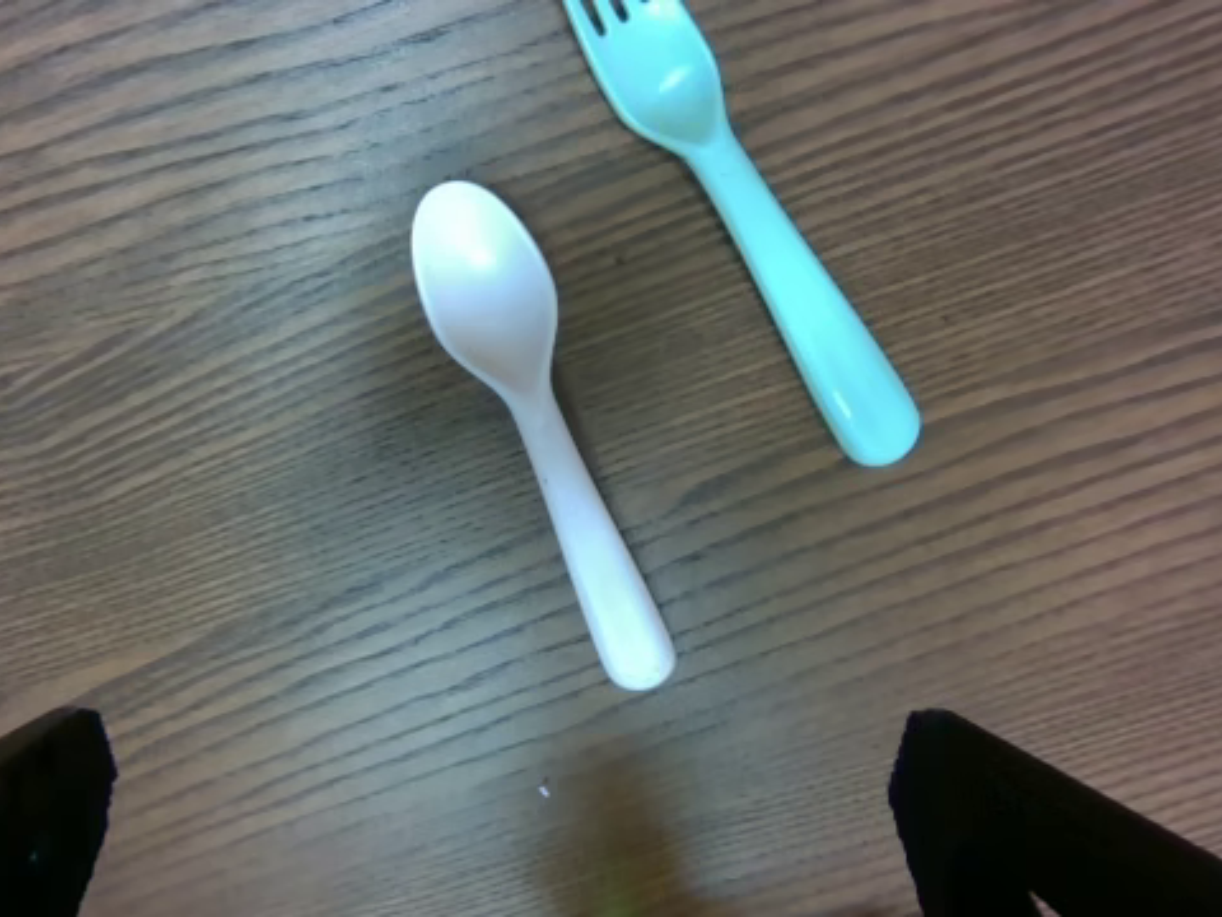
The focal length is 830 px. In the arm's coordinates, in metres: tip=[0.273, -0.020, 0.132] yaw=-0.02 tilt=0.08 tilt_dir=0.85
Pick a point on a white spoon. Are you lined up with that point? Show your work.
White spoon: at (487, 291)
Going straight down, the gripper lands at: (464, 397)
Offset right in the image ~ 0.005 m
Offset up in the image ~ 0.031 m
Image right, in the arm's axes = (cos(yaw), sin(yaw)) = (cos(-0.02), sin(-0.02)) = (1.000, -0.020)
Image up, in the arm's axes = (-sin(yaw), cos(yaw)) = (0.020, 1.000)
Move = offset right * image right + offset up * image up = 0.005 * (1.000, -0.020) + 0.031 * (0.020, 1.000) = (0.006, 0.031) m
New position = tip + move = (0.273, -0.020) + (0.006, 0.031) = (0.279, 0.011) m
Distance to move = sqrt(0.006**2 + 0.031**2) = 0.032 m
Lined up (within 0.02 m)? 0.032 >= 0.02, so no
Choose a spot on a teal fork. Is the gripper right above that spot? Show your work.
Teal fork: at (645, 49)
Going straight down, the gripper lands at: (464, 397)
Offset right in the image ~ 0.042 m
Offset up in the image ~ 0.086 m
Image right, in the arm's axes = (cos(yaw), sin(yaw)) = (cos(-0.02), sin(-0.02)) = (1.000, -0.020)
Image up, in the arm's axes = (-sin(yaw), cos(yaw)) = (0.020, 1.000)
Move = offset right * image right + offset up * image up = 0.042 * (1.000, -0.020) + 0.086 * (0.020, 1.000) = (0.044, 0.085) m
New position = tip + move = (0.273, -0.020) + (0.044, 0.085) = (0.317, 0.065) m
Distance to move = sqrt(0.044**2 + 0.085**2) = 0.096 m
Lined up (within 0.02 m)? 0.096 >= 0.02, so no
